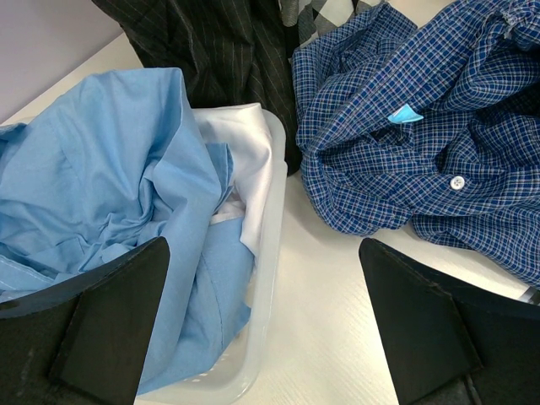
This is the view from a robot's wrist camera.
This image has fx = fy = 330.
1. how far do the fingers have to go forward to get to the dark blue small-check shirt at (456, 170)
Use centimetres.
Something like 14.3 cm.
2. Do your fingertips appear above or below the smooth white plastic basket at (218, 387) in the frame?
In the frame, the fingertips are above the smooth white plastic basket at (218, 387).
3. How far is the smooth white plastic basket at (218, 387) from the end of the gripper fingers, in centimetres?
The gap is 14.8 cm.
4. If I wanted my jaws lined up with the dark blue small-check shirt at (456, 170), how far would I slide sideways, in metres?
About 0.176 m to the right.
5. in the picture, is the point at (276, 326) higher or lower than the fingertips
In the picture, the point at (276, 326) appears lower than the fingertips.
